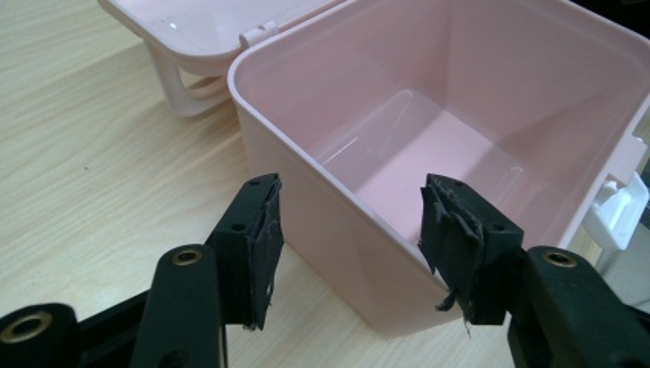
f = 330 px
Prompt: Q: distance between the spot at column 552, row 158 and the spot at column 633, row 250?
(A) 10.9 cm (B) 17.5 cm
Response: (A) 10.9 cm

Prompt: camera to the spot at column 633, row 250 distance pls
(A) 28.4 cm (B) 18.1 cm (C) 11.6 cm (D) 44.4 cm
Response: (A) 28.4 cm

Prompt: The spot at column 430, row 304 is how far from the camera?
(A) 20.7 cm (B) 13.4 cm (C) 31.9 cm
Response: (B) 13.4 cm

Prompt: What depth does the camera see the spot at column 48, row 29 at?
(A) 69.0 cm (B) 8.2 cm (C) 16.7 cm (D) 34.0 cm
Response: (D) 34.0 cm

